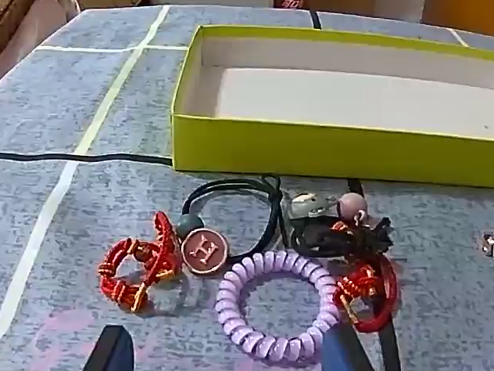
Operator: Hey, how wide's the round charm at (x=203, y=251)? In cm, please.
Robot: 2.0 centimetres
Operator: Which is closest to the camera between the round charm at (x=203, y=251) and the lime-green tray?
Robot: The round charm
